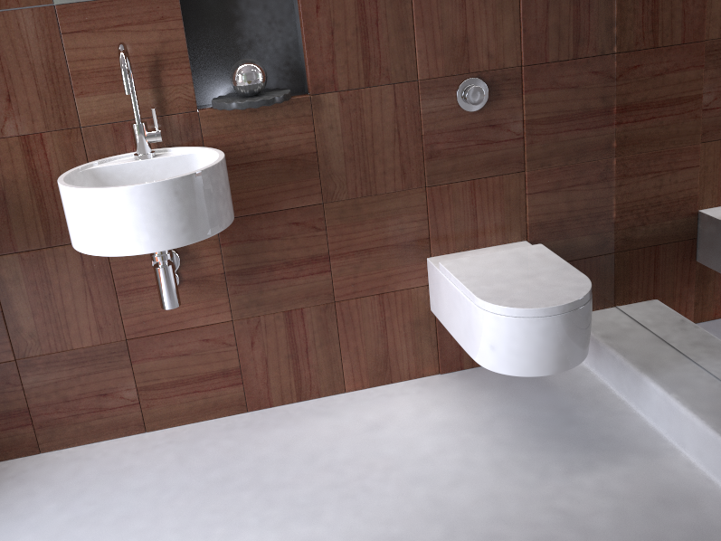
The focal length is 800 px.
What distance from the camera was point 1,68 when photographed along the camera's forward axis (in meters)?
2.03

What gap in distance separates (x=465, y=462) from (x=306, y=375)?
1.98 feet

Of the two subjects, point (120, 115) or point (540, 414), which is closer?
point (120, 115)

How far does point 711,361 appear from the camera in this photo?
222 cm

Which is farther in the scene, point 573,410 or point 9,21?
point 573,410

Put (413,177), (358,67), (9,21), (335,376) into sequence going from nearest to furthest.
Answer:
1. (9,21)
2. (358,67)
3. (413,177)
4. (335,376)

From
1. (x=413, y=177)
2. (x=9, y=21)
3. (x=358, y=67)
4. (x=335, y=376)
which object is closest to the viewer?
(x=9, y=21)

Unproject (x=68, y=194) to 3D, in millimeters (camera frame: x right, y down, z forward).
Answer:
(-689, -180, 1868)

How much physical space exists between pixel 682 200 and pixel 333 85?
3.31ft

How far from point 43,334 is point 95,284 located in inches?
8.3

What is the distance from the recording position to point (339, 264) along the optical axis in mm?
2431

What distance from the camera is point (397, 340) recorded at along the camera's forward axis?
2.56 meters

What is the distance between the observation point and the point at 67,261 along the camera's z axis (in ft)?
7.35

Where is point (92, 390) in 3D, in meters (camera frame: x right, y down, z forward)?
(-0.80, 0.36, 2.38)

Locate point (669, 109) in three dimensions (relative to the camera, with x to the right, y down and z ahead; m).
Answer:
(0.84, -0.44, 2.19)

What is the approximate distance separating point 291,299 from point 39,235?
0.74 metres

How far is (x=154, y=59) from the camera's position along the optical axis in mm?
2116

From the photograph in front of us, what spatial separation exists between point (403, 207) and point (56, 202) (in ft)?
3.27

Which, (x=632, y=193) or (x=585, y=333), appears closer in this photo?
(x=585, y=333)

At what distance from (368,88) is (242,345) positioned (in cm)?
86

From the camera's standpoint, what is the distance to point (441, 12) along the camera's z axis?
2.25 meters

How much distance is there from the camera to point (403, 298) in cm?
252

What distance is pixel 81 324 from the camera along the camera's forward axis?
2.31 meters
